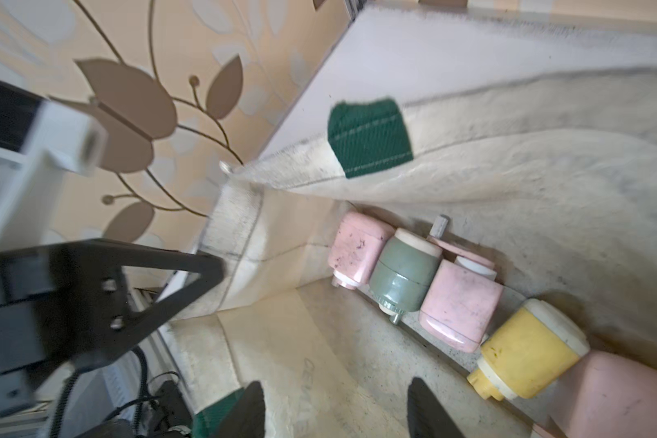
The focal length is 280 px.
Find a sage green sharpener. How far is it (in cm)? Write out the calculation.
Location: (406, 268)
Endpoints: (385, 312), (420, 236)
Size in pixels = sqrt((420 - 385)**2 + (312 - 236)**2) = 84 px
Real size ~ 7.7 cm
Distance = focal length * real size / size in pixels = 280 * 7.7 / 84 = 25.7 cm
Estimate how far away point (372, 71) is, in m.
0.479
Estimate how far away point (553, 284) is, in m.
0.234
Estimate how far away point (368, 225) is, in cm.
29.2
